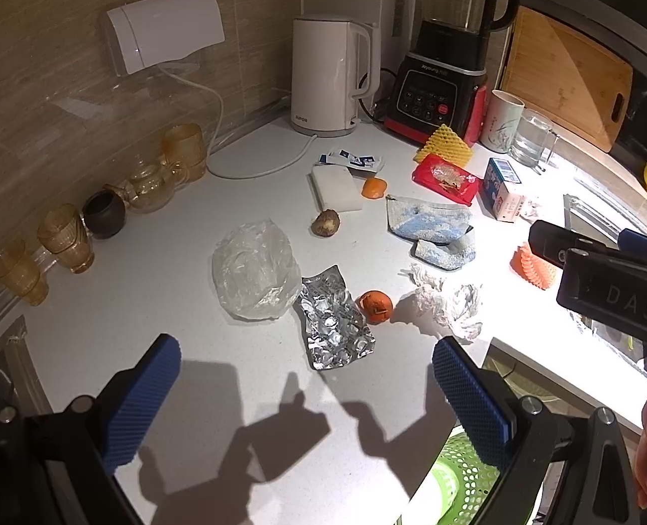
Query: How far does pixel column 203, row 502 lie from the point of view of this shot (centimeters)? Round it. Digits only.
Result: 20
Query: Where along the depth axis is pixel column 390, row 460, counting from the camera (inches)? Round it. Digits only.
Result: 10
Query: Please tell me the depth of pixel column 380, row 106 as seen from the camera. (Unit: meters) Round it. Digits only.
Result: 0.66
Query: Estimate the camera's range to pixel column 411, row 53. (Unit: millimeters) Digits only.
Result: 509
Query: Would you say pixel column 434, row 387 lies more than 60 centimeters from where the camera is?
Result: nope
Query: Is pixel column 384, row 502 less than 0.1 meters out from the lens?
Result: nope
